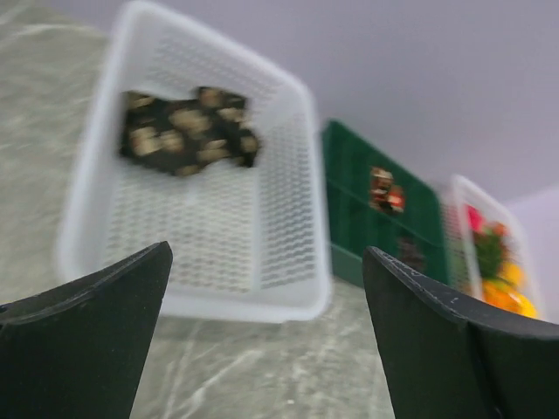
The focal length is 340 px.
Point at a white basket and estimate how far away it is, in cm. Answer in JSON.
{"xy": [245, 231], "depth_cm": 46.9}
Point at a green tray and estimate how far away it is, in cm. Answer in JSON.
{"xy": [358, 226], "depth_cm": 56.0}
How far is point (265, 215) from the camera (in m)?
0.48
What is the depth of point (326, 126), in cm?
54.4
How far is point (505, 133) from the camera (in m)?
0.64
